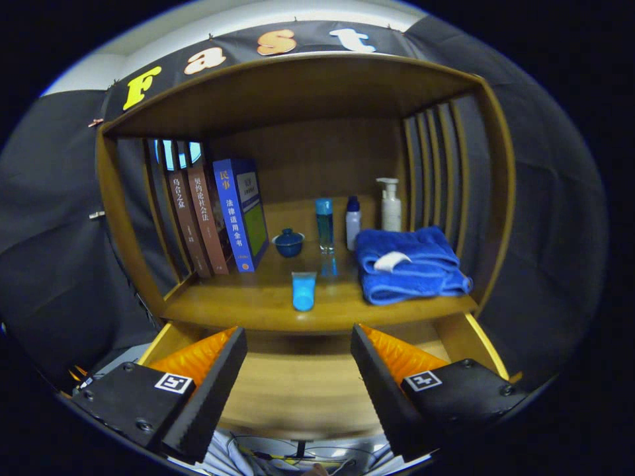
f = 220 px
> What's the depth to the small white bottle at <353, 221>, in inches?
I'd estimate 18.4 inches.
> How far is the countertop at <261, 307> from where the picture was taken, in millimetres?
It's 314 millimetres away.
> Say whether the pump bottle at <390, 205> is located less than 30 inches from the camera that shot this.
Yes
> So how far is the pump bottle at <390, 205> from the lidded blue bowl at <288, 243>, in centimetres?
My estimate is 24.3 centimetres.
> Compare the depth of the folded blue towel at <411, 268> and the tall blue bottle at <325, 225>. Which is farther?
The tall blue bottle is deeper.
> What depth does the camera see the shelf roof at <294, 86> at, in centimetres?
23.4 centimetres from the camera.
